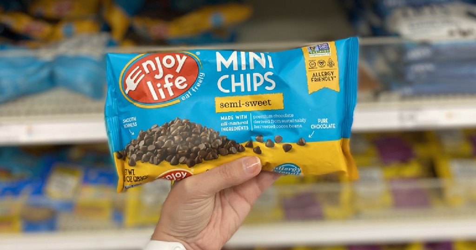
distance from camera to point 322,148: 17.4 inches
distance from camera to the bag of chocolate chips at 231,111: 17.3 inches
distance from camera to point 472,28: 22.0 inches
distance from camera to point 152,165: 17.4 inches
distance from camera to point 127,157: 17.5 inches
